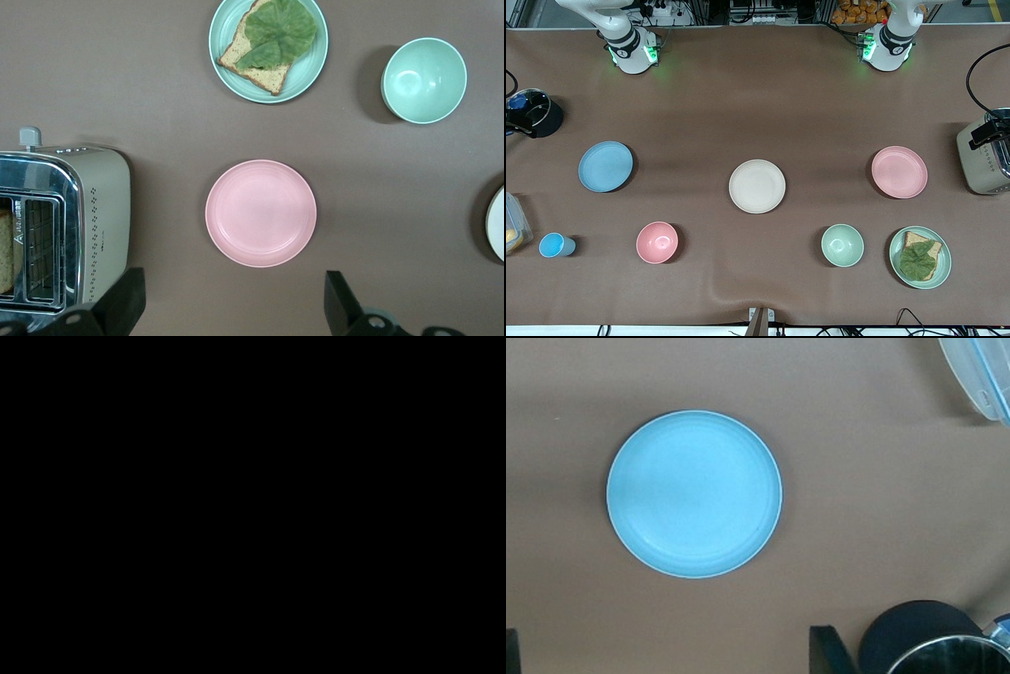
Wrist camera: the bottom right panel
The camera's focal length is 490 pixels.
How far does the hand need to go straight ahead to be even with the blue plate near x=693, y=492? Answer in a sentence.
=> The forward offset of the blue plate near x=693, y=492 from the gripper's fingertips along the approach axis is 0.414 meters.
Does the direction the gripper faces take it within 0.02 meters of the blue plate near x=693, y=492? Write 1 for yes and 0 for no.
=> 0
